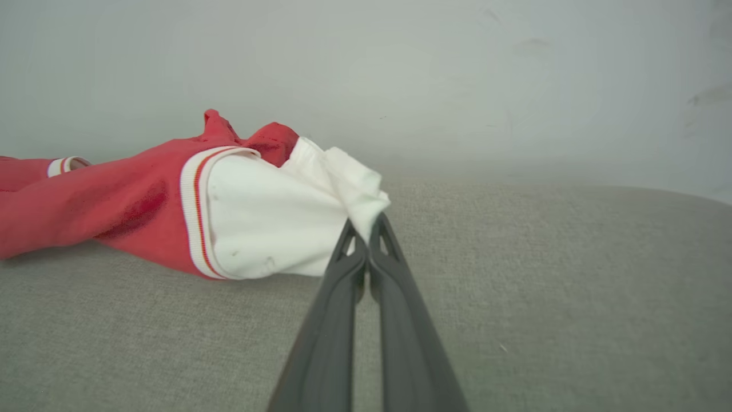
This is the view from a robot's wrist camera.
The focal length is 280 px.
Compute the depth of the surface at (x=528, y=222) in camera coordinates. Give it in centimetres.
21.6
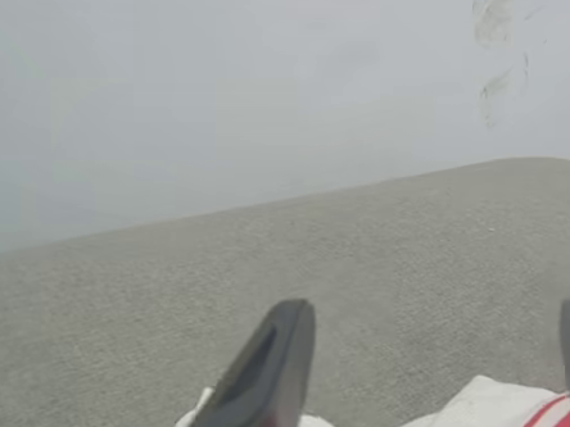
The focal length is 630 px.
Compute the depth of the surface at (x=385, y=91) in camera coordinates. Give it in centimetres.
69.2
